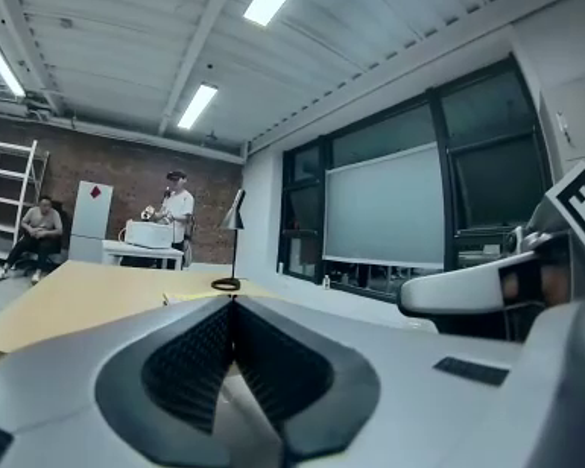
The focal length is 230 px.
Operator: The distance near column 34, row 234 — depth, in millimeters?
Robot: ~1932 mm
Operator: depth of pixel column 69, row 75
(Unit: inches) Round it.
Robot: ~63 in
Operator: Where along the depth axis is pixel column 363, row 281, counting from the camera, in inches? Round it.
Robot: ~116 in
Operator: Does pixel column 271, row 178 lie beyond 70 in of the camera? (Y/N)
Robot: Y
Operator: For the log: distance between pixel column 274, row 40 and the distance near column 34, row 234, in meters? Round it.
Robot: ~3.97 m
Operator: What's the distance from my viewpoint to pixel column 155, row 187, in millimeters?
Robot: ~3634 mm
